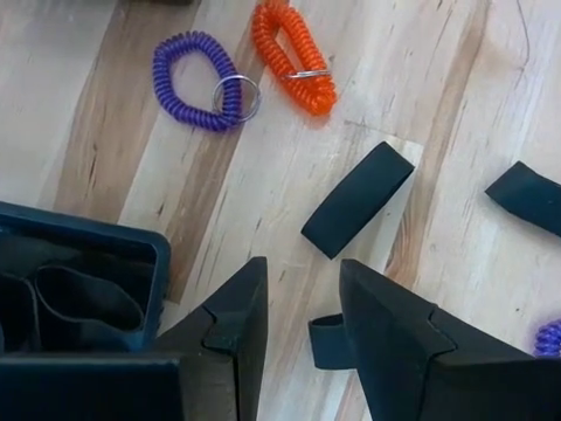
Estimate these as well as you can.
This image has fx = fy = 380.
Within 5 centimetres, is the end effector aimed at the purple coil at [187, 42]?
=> No.
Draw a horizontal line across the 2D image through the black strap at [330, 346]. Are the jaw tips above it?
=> Yes.
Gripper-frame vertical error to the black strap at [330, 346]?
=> Down by 5.6 centimetres.
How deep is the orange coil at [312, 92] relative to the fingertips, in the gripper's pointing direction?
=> Roughly 9.0 centimetres.
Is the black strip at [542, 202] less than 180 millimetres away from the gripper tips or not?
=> Yes.
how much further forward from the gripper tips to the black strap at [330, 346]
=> Roughly 3.9 centimetres.
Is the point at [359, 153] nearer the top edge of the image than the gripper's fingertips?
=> Yes.
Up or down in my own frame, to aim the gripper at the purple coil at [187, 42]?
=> Up.
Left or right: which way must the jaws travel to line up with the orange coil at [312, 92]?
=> Right.
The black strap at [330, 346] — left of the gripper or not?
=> No.
